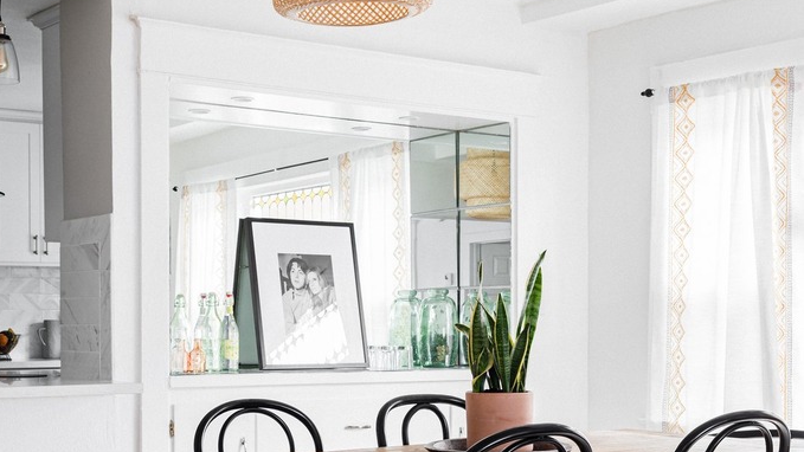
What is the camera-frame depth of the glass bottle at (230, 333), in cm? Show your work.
Edge pixels: (229, 294), (229, 372)
Actual span across the line of sight ≈ 31.5 cm
Span in the image = 372 - 294 = 78 px
Focal length ≈ 1250 px
Distance = focal length * actual span / span in the image = 1250 * 31.5 / 78 = 504.8 cm
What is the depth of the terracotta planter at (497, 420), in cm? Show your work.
Edge pixels: (466, 419), (532, 419)
Actual span across the line of sight ≈ 16.1 cm
Span in the image = 532 - 466 = 66 px
Distance = focal length * actual span / span in the image = 1250 * 16.1 / 66 = 304.9 cm
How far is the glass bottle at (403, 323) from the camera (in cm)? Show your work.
Edge pixels: (408, 290), (407, 367)
Actual span across the line of sight ≈ 34.8 cm
Span in the image = sqrt((408 - 407)^2 + (367 - 290)^2) = 77 px
Distance = focal length * actual span / span in the image = 1250 * 34.8 / 77 = 564.9 cm
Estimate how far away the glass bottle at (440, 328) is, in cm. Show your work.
Edge pixels: (437, 288), (439, 368)
Actual span across the line of sight ≈ 35.2 cm
Span in the image = sqrt((439 - 437)^2 + (368 - 288)^2) = 80 px
Distance = focal length * actual span / span in the image = 1250 * 35.2 / 80 = 550.0 cm
